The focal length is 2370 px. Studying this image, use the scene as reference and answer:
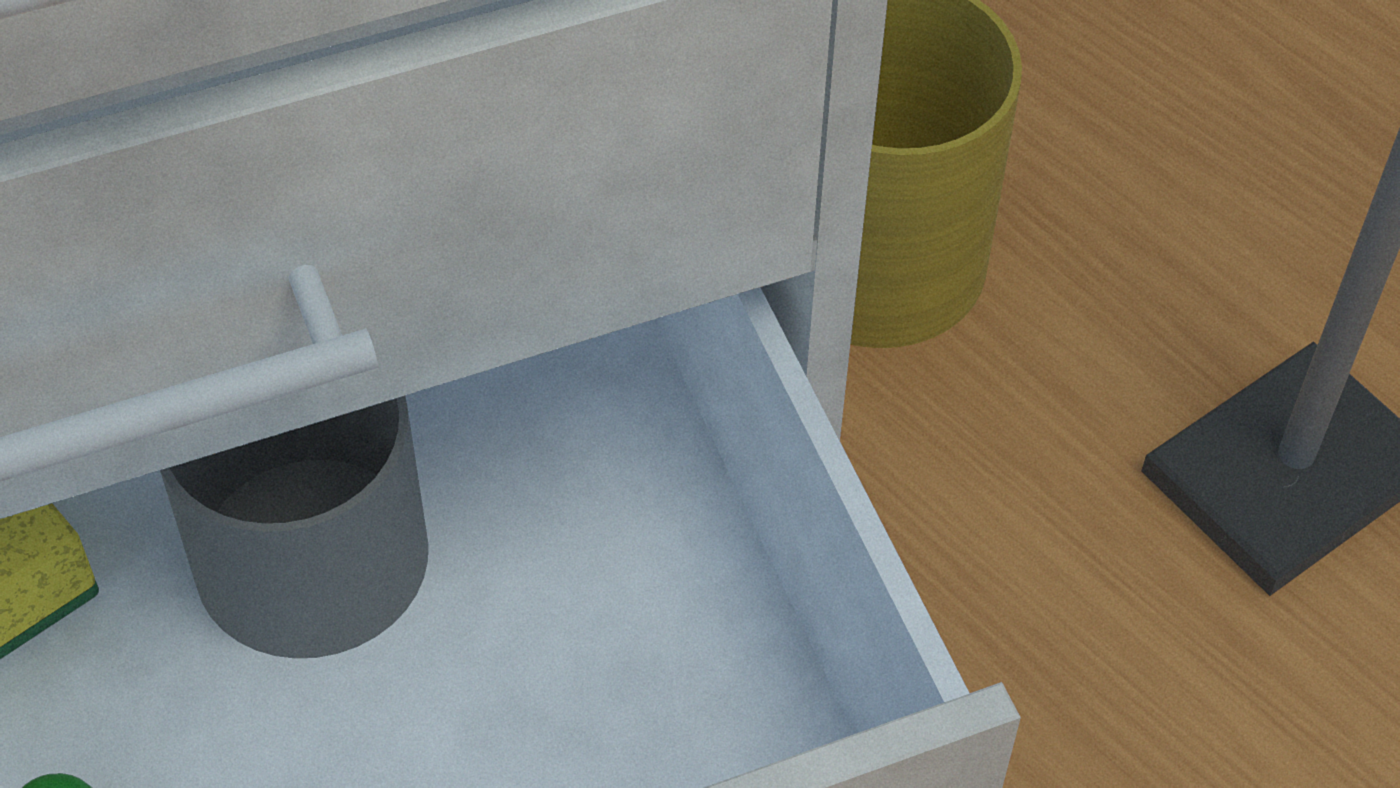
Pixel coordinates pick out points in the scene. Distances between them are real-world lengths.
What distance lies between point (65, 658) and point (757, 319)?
10.52 inches

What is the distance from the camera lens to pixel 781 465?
0.788m

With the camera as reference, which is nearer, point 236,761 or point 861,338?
point 236,761

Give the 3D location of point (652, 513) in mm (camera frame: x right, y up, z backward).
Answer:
(-17, -43, -853)

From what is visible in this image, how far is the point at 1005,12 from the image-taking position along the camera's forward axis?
1025 millimetres

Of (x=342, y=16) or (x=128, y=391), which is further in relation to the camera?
(x=128, y=391)

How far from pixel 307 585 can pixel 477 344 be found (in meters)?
0.134

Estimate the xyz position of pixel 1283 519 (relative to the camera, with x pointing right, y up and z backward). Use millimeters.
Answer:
(211, -45, -859)

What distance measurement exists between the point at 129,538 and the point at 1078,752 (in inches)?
13.47

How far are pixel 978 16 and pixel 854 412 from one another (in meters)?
0.155

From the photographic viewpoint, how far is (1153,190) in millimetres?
968

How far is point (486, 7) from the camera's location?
786 millimetres

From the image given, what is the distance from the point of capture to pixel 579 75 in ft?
2.021

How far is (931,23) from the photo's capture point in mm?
891

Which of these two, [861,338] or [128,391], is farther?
[861,338]

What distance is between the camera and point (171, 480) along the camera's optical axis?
29.94 inches

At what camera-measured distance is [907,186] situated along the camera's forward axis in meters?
0.841
